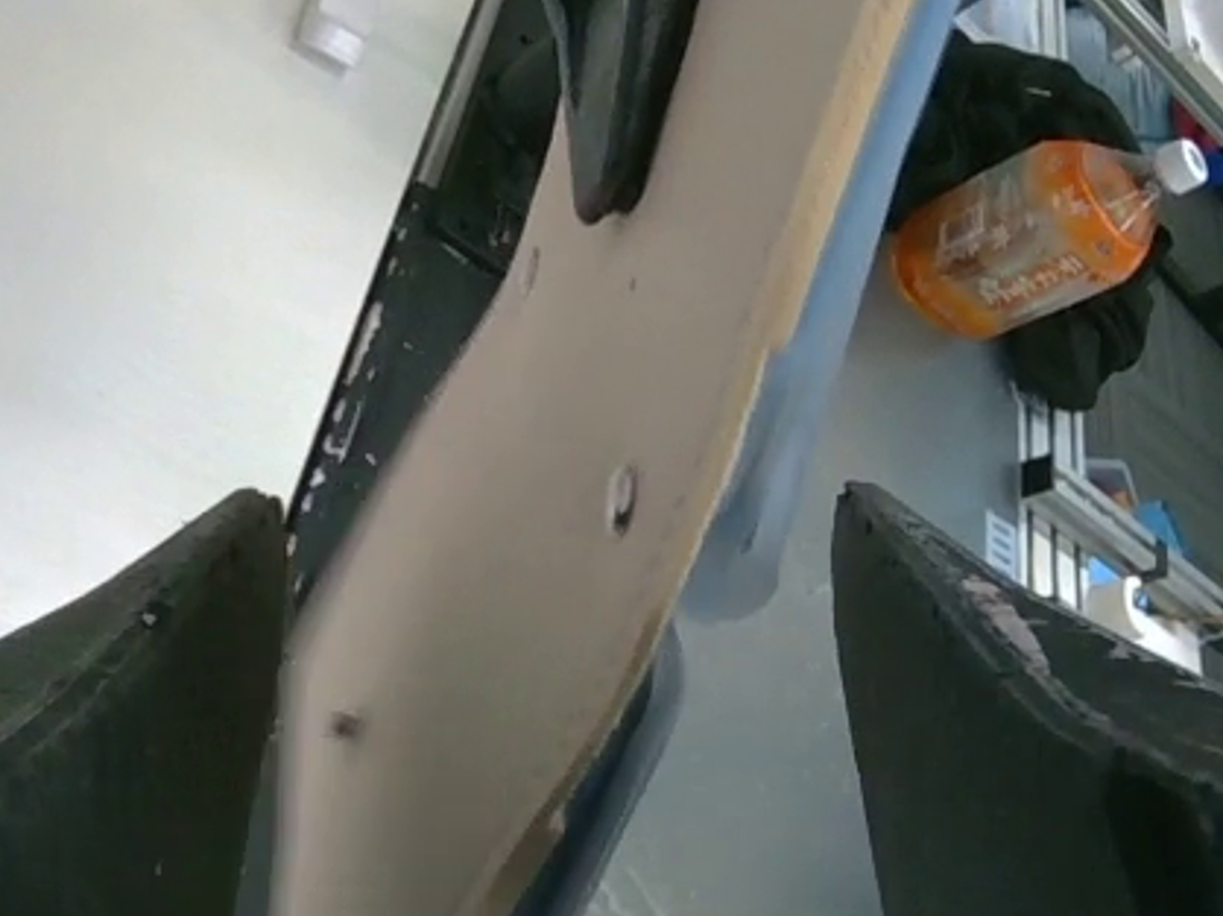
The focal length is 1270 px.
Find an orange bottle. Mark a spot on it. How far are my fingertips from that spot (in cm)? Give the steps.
Where the fingertips would meet: pixel (556, 511), depth ≈ 14.9 cm
Orange bottle: pixel (1031, 238), depth ≈ 81.7 cm
Forward = object depth - fingertip depth = 81.7 - 14.9 = 66.8 cm
Right of the fingertips ≈ 29.8 cm
Down from the fingertips ≈ -9.2 cm
Total distance = √(forward² + right² + down²) = √(66.8² + 29.8² + (-9.2)²) = 73.7 cm
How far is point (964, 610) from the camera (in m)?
0.103
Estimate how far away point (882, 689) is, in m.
0.122
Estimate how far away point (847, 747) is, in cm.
68.8
